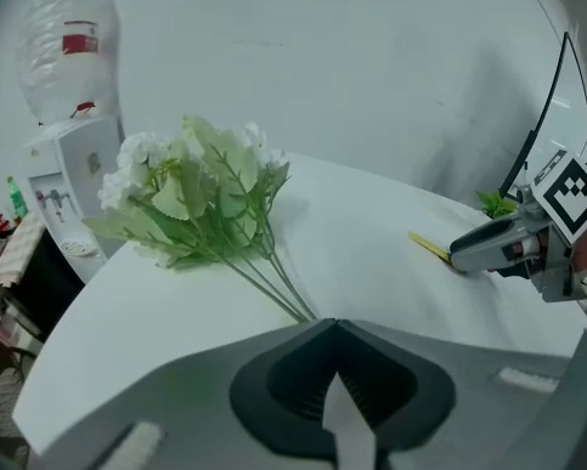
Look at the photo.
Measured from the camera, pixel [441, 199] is 0.393 m away.
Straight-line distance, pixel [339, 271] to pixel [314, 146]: 0.577 m.
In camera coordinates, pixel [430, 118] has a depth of 0.538 m.
